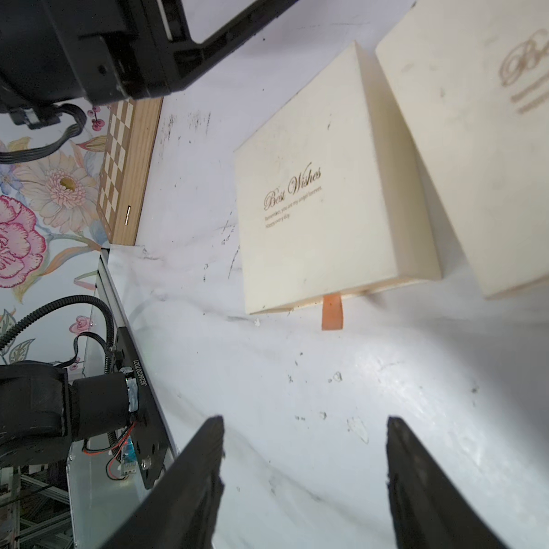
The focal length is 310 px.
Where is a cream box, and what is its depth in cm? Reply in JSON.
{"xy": [334, 225], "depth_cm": 12.4}
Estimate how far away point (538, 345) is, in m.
0.103
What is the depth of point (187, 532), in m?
0.071
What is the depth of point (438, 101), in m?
0.096
